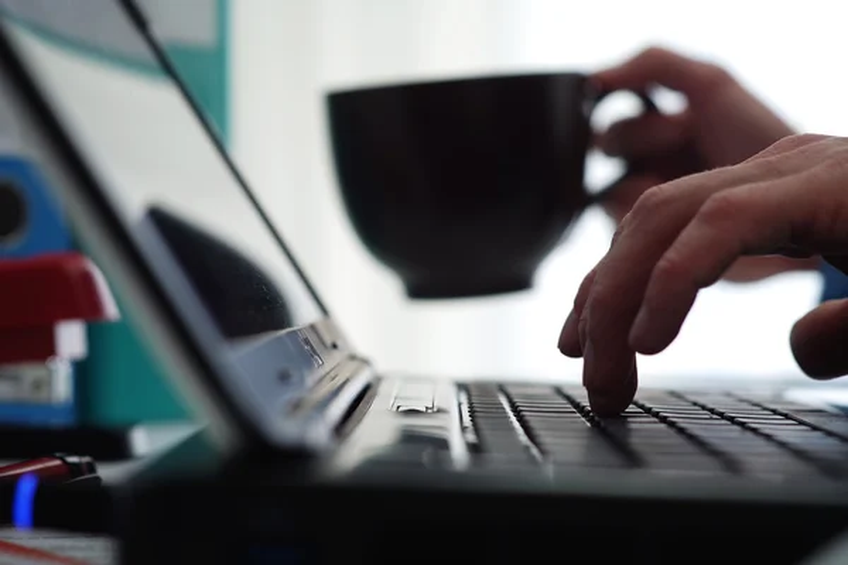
how wide the dark coffee mug at (465,175) is?
a: 38.5 centimeters
b: 18.0 centimeters
c: 3.9 centimeters
d: 8.4 centimeters
Answer: d: 8.4 centimeters
Actual length of the dark coffee mug at (465,175), please.
a: 25.7 centimeters
b: 6.2 centimeters
c: 12.6 centimeters
Answer: c: 12.6 centimeters
